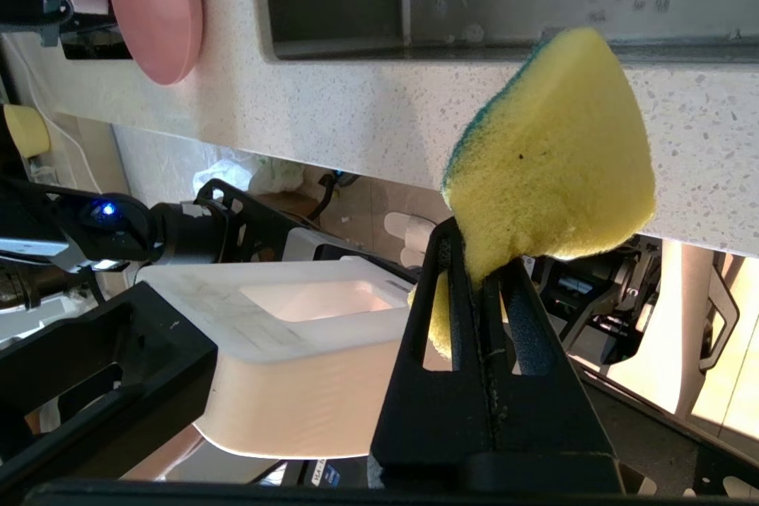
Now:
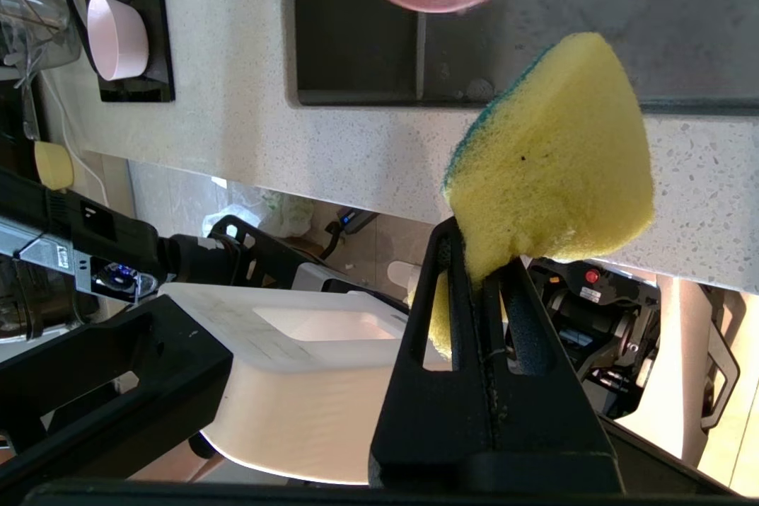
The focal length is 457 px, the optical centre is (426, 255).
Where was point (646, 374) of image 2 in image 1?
[645, 318]
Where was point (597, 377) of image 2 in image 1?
[597, 322]
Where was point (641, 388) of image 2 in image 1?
[640, 333]
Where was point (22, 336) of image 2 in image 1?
[21, 306]
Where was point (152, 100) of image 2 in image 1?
[120, 57]
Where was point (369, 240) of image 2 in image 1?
[364, 191]
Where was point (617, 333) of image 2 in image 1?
[617, 280]
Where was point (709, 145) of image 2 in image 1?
[727, 99]
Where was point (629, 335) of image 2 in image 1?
[629, 280]
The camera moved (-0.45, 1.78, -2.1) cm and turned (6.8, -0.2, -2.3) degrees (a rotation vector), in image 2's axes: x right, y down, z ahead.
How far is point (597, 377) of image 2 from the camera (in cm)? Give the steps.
In image 1: (597, 322)
Lens distortion: small
Without the rotation = (597, 322) rotated by (-6.8, 0.2, 2.3) degrees = (599, 386)
Shift in y = 386 - 377 = 9 px, too small to triangulate
Depth ~ 113.8 cm
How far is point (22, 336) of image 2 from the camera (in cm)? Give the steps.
In image 1: (21, 306)
Lens distortion: small
Without the rotation = (21, 306) rotated by (-6.8, 0.2, 2.3) degrees = (14, 345)
Shift in y = 345 - 336 = 9 px, too small to triangulate
Depth ~ 113.1 cm
